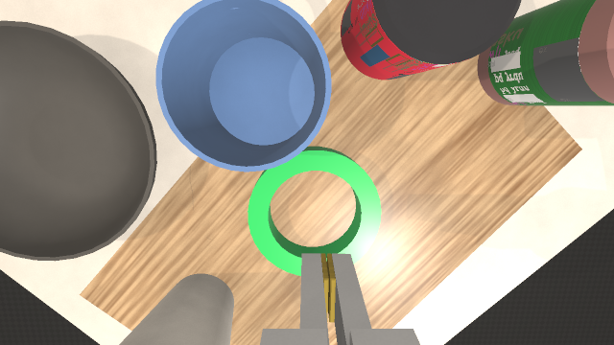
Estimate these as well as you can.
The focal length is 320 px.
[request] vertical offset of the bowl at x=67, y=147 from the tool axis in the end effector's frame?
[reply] Up: 42 mm.
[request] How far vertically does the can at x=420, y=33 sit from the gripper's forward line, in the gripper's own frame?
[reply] Up: 112 mm.
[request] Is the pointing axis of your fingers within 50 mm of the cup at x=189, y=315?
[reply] No.
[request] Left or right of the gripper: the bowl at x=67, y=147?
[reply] Left.
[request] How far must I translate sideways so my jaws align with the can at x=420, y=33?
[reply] Right: 45 mm.
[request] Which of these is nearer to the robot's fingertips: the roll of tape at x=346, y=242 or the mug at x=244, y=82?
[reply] The roll of tape.
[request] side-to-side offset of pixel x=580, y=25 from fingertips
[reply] Right: 136 mm.
